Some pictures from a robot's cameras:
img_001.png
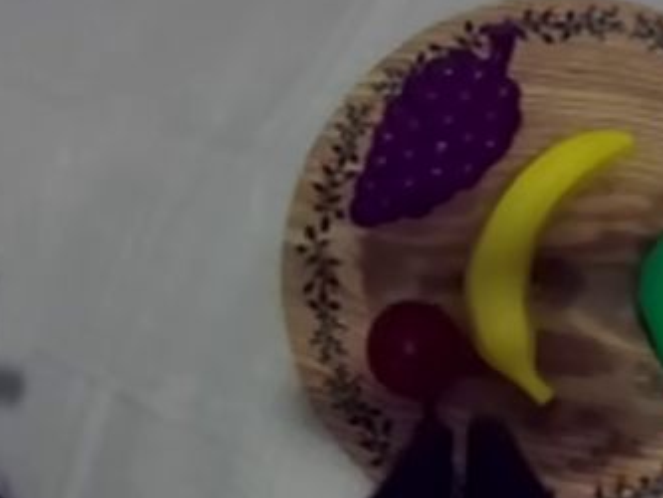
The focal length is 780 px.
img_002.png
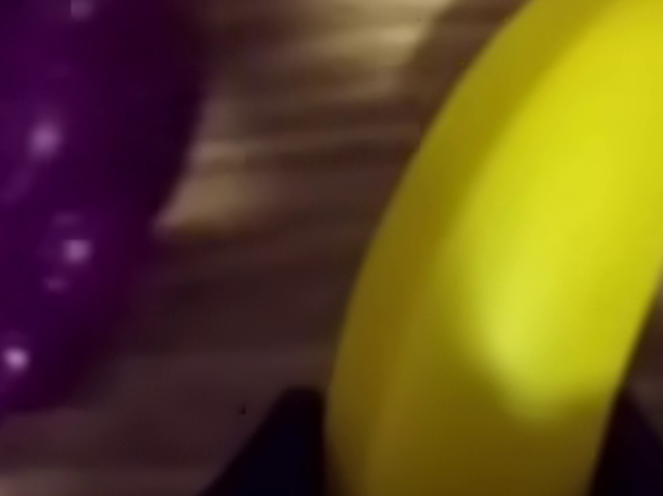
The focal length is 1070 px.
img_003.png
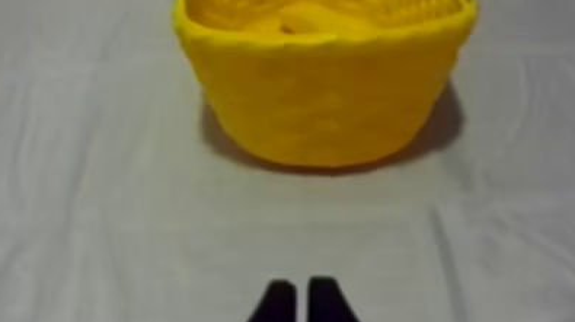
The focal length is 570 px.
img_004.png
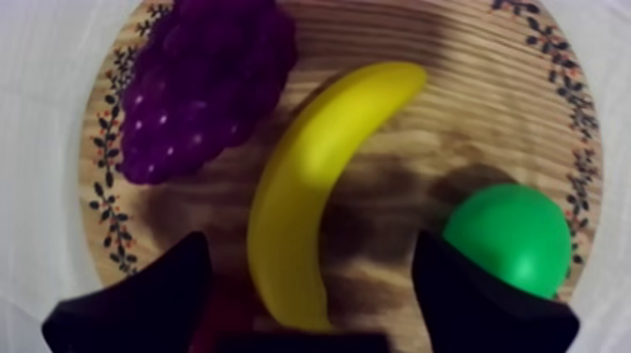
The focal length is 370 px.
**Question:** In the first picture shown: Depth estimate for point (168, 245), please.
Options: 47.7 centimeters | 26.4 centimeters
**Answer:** 47.7 centimeters

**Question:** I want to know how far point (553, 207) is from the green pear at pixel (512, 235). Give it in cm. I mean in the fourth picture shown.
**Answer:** 2.8 centimeters.

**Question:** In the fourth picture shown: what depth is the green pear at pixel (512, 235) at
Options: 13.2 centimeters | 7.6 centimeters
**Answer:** 13.2 centimeters

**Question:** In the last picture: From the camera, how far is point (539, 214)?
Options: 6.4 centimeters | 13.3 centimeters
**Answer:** 13.3 centimeters

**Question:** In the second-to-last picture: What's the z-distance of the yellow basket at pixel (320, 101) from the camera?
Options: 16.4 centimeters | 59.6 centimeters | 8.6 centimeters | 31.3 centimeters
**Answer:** 31.3 centimeters

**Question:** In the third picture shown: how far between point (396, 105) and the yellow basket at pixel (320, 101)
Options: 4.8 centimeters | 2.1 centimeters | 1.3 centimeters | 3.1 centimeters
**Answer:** 4.8 centimeters

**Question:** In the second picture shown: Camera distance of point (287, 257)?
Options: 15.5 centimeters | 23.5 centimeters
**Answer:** 15.5 centimeters

